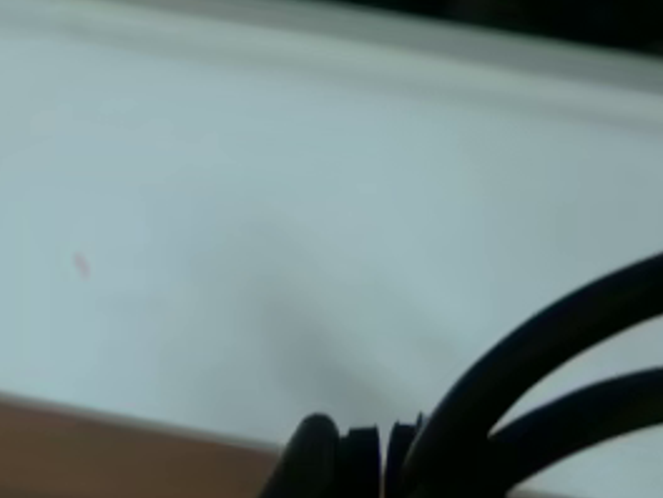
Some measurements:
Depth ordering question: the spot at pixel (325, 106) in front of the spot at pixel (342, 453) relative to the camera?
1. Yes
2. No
2

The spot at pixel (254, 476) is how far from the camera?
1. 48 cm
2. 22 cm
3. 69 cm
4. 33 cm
3

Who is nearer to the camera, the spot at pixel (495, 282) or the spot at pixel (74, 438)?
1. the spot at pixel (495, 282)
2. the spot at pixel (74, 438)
1

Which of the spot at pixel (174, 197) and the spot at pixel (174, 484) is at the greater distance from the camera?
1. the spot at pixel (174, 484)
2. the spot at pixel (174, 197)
1

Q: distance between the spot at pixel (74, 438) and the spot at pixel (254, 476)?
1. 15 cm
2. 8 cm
1

